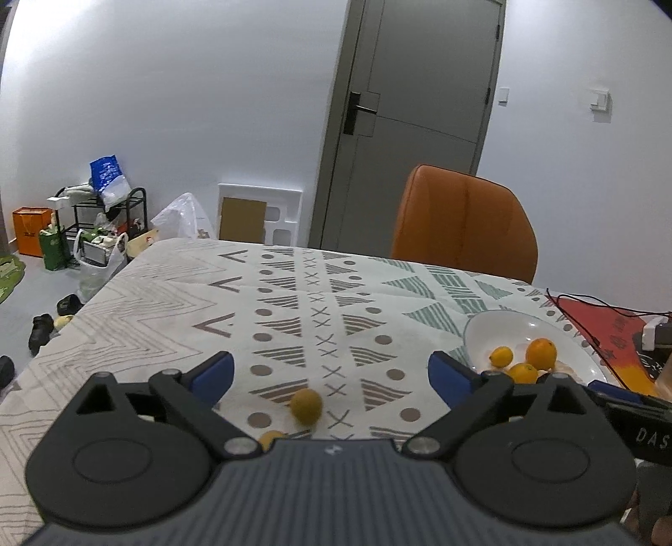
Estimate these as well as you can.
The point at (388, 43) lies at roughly 1.3 m from the camera.
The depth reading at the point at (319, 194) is 1.7 m.
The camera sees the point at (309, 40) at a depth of 1.2 m.
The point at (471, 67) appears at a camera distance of 1.3 m.
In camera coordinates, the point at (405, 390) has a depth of 0.3 m.
